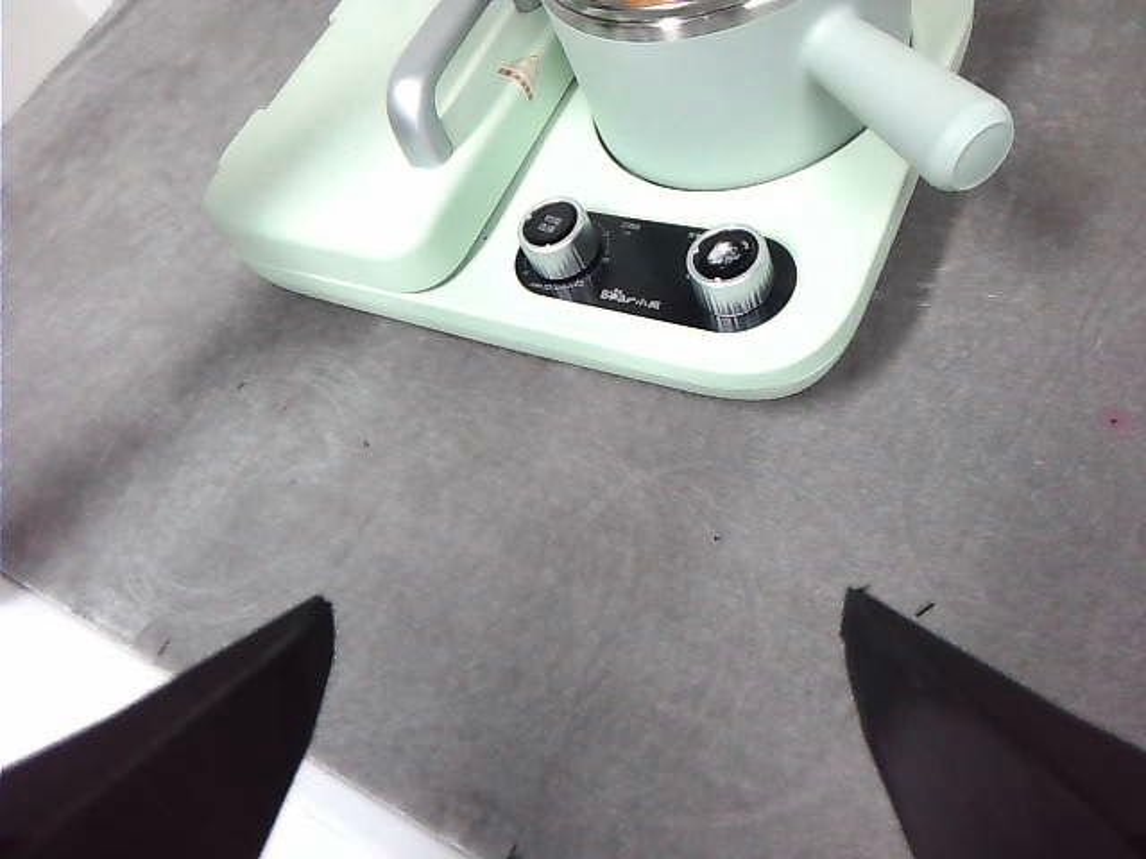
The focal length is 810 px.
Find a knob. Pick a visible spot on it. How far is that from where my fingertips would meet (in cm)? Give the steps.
Where the fingertips would meet: pixel (593, 620), depth: about 12.3 cm
Knob: pixel (559, 237), depth: about 36.1 cm
Forward = object depth - fingertip depth = 36.1 - 12.3 = 23.8 cm
Right of the fingertips: about -1.3 cm
Down from the fingertips: about -11.5 cm
Distance = sqrt(forward^2 + right^2 + down^2) = sqrt(23.8^2 + (-1.3)^2 + (-11.5)^2) = 26.5 cm
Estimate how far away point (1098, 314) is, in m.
0.343
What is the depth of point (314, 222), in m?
0.402
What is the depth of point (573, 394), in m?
0.409
